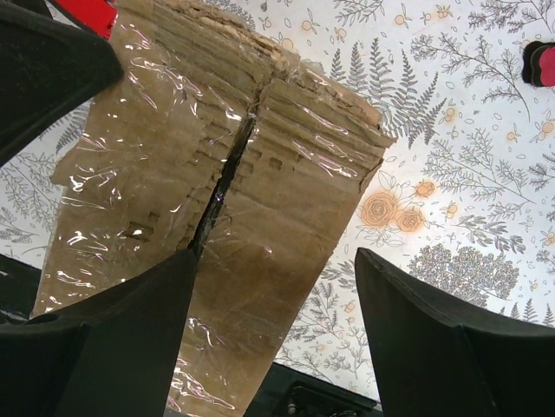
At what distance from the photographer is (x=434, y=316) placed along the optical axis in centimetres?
7.8

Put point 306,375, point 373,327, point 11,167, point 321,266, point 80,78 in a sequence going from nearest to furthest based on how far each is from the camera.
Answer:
point 80,78 → point 373,327 → point 321,266 → point 11,167 → point 306,375

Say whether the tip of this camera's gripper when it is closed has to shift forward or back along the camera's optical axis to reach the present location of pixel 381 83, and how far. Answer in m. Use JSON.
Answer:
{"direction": "forward", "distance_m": 0.185}

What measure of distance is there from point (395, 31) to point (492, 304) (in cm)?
36.0

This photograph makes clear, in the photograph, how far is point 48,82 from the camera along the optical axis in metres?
0.097

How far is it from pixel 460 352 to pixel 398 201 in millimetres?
332

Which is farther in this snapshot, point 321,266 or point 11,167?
point 11,167

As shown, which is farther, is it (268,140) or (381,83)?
(381,83)

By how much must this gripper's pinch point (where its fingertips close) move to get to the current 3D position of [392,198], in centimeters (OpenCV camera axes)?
(12.8, -3.4, 22.8)

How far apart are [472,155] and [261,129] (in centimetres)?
32.9

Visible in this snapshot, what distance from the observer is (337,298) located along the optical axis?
1.359ft

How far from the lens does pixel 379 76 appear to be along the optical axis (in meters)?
0.331

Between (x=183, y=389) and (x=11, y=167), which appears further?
(x=11, y=167)

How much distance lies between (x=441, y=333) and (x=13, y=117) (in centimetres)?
12.3

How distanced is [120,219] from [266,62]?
7.9 centimetres

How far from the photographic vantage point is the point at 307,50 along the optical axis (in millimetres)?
316

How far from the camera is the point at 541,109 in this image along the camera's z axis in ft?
1.179

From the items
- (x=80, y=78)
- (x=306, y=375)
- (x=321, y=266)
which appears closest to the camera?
(x=80, y=78)

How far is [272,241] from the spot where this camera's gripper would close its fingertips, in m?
0.012

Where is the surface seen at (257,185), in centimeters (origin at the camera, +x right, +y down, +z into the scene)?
(-0.8, -1.0, 13.2)

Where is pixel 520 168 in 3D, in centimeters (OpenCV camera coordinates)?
(27.4, -5.0, 38.1)

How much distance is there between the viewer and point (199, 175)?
0.128 metres

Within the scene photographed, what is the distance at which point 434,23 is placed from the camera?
320mm

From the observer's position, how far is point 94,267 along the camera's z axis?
0.135m

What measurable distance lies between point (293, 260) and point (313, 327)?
0.311 meters

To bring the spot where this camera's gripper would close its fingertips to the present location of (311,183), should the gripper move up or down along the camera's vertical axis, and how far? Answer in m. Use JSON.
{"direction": "up", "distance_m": 0.030}

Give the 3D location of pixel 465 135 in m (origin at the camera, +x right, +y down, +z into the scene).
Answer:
(0.200, -0.081, 0.361)
